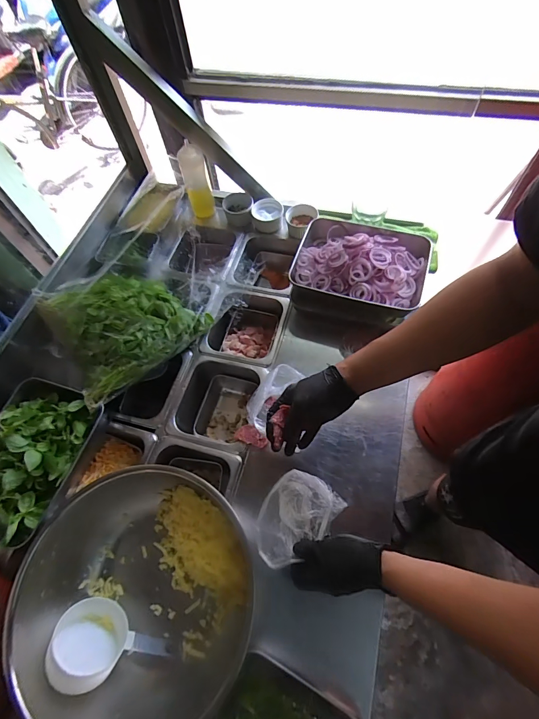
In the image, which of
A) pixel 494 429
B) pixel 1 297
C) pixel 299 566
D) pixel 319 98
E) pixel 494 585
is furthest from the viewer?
pixel 1 297

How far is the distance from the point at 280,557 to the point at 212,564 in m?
0.100

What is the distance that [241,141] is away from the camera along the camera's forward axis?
142.0 centimetres

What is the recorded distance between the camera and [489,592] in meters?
0.349

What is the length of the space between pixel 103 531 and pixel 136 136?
82.6cm

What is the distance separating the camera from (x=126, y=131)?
809 millimetres

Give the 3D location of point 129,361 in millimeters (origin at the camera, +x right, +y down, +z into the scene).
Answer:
(-248, 4, 621)

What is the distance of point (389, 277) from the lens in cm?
64.2

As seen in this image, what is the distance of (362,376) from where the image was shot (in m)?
0.499

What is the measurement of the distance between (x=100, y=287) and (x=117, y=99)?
1.432 feet

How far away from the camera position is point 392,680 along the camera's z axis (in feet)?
3.480

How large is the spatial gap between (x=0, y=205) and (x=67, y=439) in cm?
119.4

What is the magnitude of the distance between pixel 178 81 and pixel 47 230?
1220 mm

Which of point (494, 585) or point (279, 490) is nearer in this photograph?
point (494, 585)

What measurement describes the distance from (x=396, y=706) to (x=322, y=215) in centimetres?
140.7

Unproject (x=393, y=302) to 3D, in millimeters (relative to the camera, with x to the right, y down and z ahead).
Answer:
(235, -107, 662)

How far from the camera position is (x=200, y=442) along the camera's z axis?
0.626 metres

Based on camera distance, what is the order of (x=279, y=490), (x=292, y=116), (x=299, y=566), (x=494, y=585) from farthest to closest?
(x=292, y=116), (x=279, y=490), (x=299, y=566), (x=494, y=585)

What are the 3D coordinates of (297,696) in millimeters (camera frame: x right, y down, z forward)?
(38, 453, 469)

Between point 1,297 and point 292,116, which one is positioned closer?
point 292,116

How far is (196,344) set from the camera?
72.7 centimetres

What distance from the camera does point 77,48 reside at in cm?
67.6

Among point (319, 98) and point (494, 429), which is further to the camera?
point (319, 98)
